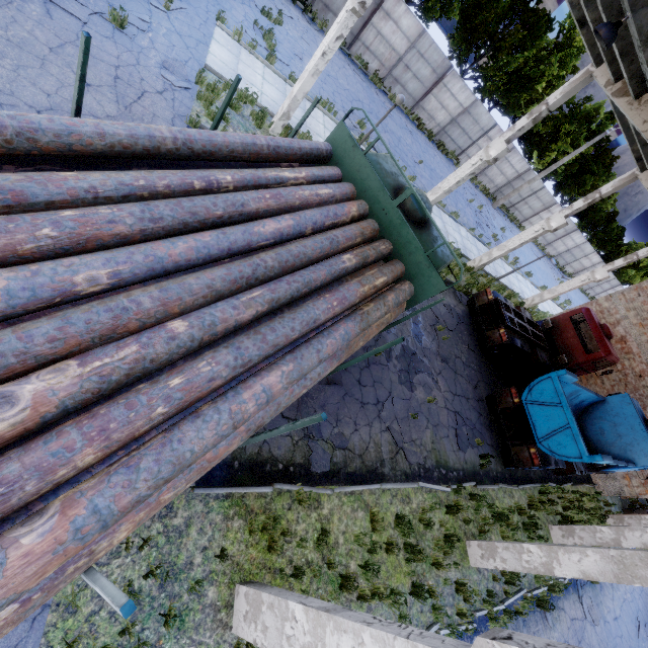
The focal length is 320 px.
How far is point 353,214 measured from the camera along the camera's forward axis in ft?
16.7

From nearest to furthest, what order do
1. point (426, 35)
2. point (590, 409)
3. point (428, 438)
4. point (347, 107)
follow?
point (428, 438)
point (590, 409)
point (347, 107)
point (426, 35)

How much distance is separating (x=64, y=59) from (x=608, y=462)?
17868 mm

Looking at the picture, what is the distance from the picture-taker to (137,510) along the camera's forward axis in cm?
227

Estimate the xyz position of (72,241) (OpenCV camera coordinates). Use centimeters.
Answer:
(-189, -62, 244)

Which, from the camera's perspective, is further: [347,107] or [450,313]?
[347,107]

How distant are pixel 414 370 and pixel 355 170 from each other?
7.35m

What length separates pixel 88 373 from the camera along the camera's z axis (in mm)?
2131

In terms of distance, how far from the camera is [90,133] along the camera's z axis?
109 inches

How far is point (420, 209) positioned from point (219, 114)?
3.88 metres

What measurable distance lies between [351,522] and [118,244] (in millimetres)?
7061

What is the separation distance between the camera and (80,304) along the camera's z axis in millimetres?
2498

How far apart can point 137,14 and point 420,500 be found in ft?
51.6

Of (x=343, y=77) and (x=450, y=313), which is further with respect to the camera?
(x=343, y=77)

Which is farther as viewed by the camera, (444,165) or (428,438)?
(444,165)

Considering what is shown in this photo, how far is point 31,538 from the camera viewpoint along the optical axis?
1.73 meters

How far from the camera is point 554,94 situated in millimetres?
10867

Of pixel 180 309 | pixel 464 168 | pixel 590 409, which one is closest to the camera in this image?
pixel 180 309

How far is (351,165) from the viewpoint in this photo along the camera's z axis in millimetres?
5547

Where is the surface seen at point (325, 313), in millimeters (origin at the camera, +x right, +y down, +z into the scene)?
(18, -124, 3783)

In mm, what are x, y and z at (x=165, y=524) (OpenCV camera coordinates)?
(-2445, 3102, 5000)

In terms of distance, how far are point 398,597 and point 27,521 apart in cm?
793

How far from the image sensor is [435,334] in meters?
13.0
